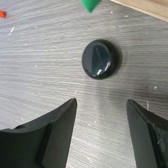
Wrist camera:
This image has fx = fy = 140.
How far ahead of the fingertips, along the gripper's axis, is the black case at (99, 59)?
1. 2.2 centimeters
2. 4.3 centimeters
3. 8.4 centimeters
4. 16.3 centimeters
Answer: 2
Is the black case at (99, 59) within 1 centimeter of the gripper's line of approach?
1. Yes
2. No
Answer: 2
